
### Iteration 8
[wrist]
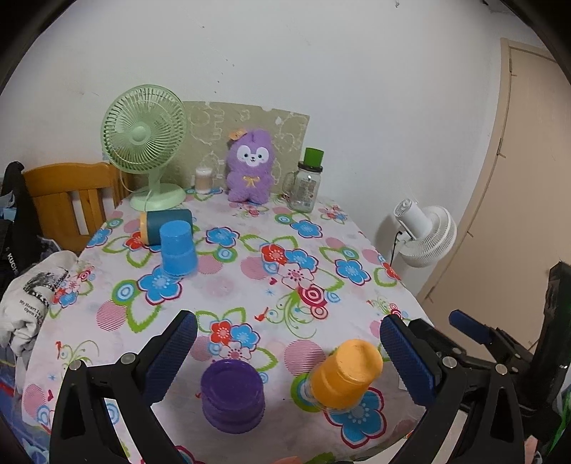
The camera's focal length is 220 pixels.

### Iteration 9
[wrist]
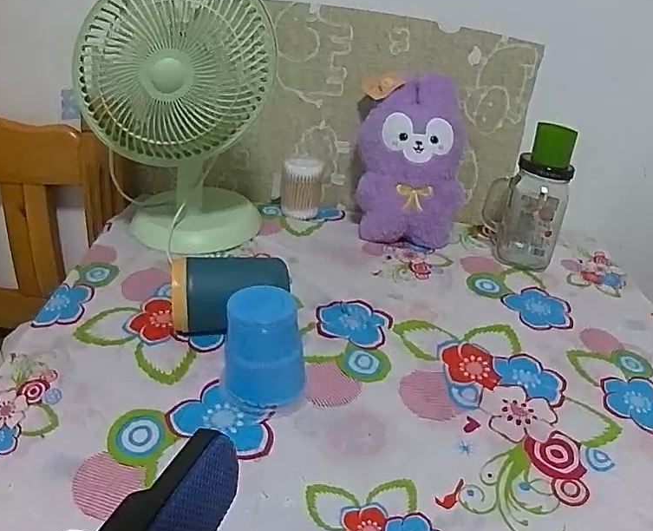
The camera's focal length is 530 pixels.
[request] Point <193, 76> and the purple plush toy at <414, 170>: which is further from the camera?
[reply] The purple plush toy at <414, 170>
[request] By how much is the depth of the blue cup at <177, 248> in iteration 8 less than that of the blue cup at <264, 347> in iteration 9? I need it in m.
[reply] 0.07 m
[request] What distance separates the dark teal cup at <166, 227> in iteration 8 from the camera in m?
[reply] 0.32 m
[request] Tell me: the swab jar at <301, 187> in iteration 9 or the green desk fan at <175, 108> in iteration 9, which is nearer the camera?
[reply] The green desk fan
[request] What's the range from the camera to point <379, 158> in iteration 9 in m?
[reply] 0.67 m
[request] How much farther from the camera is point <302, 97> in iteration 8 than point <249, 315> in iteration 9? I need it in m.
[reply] 0.18 m
